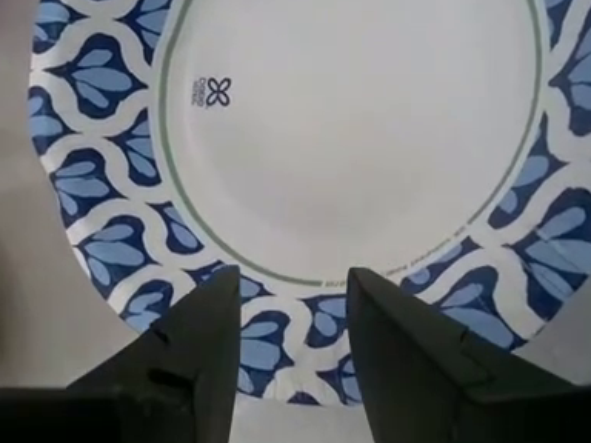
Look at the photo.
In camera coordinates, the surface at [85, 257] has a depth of 16.5 centimeters.
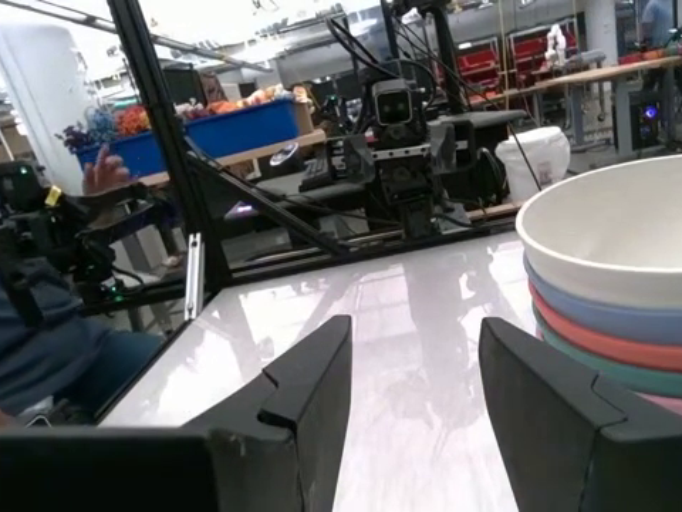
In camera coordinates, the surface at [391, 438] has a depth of 31.8 centimeters.
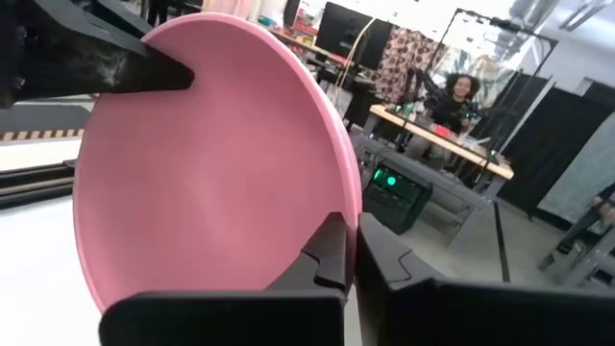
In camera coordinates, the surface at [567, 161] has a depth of 402.4 centimeters.
